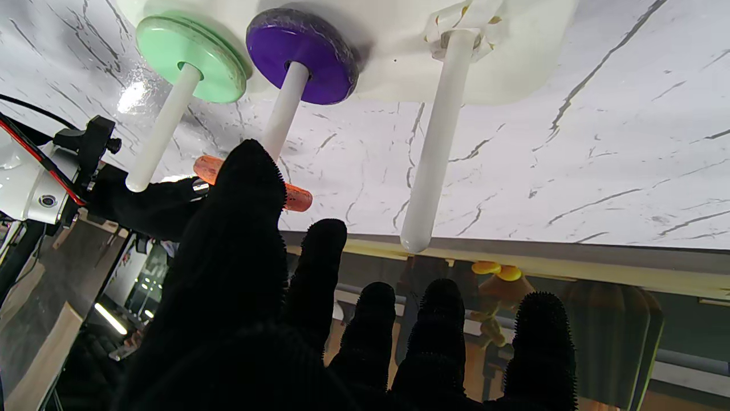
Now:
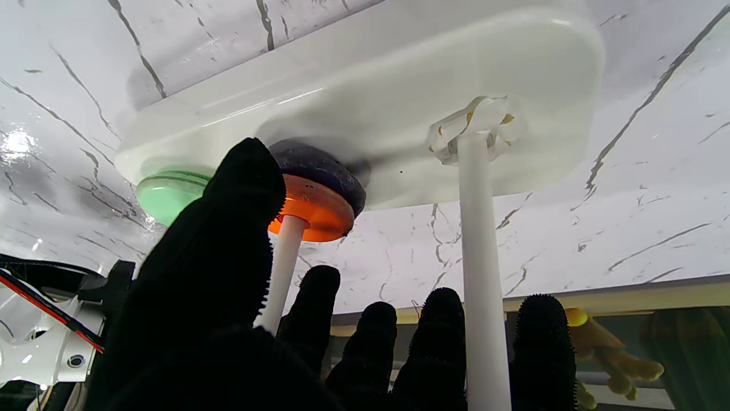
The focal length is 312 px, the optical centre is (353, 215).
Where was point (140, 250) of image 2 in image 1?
[116, 117]
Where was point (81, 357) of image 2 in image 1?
[53, 198]
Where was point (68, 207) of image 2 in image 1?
[47, 45]
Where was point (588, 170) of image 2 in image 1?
[557, 109]
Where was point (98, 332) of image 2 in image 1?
[72, 179]
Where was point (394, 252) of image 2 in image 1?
[369, 168]
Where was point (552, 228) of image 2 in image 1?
[513, 167]
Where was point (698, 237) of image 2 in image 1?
[629, 202]
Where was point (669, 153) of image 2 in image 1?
[626, 105]
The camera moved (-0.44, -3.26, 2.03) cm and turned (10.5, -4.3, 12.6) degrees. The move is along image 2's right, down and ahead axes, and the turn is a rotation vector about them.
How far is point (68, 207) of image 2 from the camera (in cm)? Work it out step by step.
In image 1: (47, 45)
Lens distortion: too large to triangulate
Depth ≈ 31.9 cm
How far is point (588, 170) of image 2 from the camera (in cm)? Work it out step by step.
In image 1: (557, 109)
Lens distortion: small
Corrected for the turn = (557, 109) rotated by (-10.5, 4.3, -12.6) degrees = (557, 122)
Shift in y = 122 − 170 = -48 px
Pixels from centre = 122 − 215 = -93 px
Depth = (focal length × move down − pixels from centre × move ahead) ÷ shift = (312 × (-3.26) − (-93) × 2.03) ÷ (-48) = (-1017.12 − (-188.79)) ÷ (-48) = -828.33 ÷ (-48) = 17.3 cm
